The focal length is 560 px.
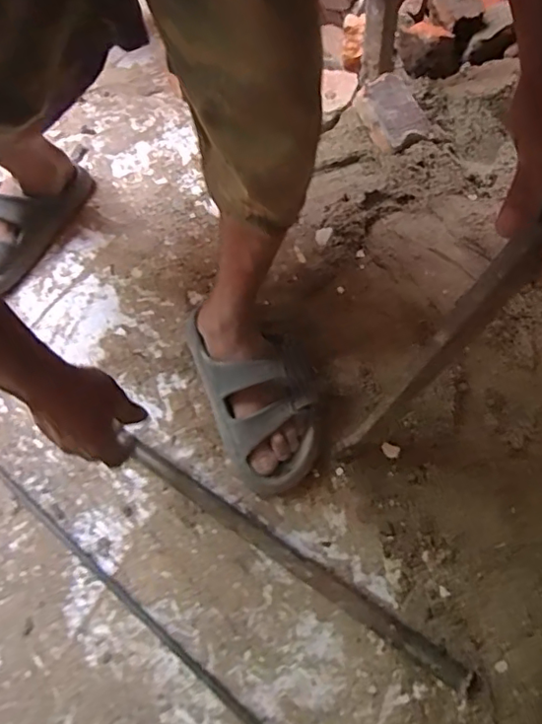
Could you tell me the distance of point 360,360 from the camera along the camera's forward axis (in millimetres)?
752

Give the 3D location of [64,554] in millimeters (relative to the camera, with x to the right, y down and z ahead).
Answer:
(-222, 204, 694)

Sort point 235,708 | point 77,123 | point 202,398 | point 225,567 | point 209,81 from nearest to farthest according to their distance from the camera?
1. point 209,81
2. point 235,708
3. point 225,567
4. point 202,398
5. point 77,123

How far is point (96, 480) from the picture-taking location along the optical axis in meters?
0.731

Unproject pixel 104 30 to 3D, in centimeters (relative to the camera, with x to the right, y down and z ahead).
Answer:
(-18.4, -37.1, 60.7)

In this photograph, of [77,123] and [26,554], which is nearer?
[26,554]

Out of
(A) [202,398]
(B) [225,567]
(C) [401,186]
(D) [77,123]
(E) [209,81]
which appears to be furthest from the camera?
(D) [77,123]

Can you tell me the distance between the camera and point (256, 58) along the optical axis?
39.0cm

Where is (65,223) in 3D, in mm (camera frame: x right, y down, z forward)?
(-319, -225, 912)

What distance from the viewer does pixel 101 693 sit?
2.070 ft

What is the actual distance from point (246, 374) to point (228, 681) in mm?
308

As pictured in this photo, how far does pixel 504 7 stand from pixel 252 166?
0.831 metres

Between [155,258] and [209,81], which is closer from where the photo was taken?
[209,81]

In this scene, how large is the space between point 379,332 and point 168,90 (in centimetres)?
68.2

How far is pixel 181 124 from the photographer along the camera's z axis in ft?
3.380

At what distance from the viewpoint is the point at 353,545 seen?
67.3 centimetres

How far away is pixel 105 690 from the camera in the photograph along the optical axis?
0.632 meters

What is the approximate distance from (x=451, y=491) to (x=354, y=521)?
0.392ft

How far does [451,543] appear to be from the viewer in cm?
65.0

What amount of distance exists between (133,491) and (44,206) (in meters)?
0.457

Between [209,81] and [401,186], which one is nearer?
[209,81]

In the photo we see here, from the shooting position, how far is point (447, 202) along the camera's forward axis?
32.94 inches

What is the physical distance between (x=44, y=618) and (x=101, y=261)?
1.552 feet
